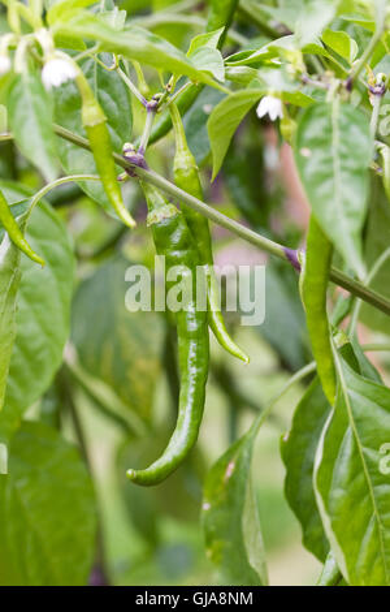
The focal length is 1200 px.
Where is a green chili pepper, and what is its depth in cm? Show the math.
Position in the image: (187, 337)
Edge pixels: (172, 205), (180, 462)
Apparent span = √((180 - 172)² + (462 - 205)²) = 257 px
True span ≈ 8.6 cm
Depth = focal length × true span / apparent span = 1200 × 8.6 / 257 = 40.2 cm
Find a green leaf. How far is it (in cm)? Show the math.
Position in the image: (304, 466)
Edge pixels: (312, 382), (320, 560)
Apparent span = √((320 - 312)² + (560 - 382)²) = 178 px
True span ≈ 7.0 cm
Depth = focal length × true span / apparent span = 1200 × 7.0 / 178 = 47.2 cm
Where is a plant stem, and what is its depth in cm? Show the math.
Position in the image: (282, 392)
Edge pixels: (251, 429), (313, 361)
Apparent span = √((313 - 251)² + (429 - 361)²) = 92 px
True span ≈ 3.6 cm
Depth = focal length × true span / apparent span = 1200 × 3.6 / 92 = 47.0 cm
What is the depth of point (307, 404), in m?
0.466
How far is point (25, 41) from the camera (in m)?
0.345
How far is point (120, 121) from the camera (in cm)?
41.4
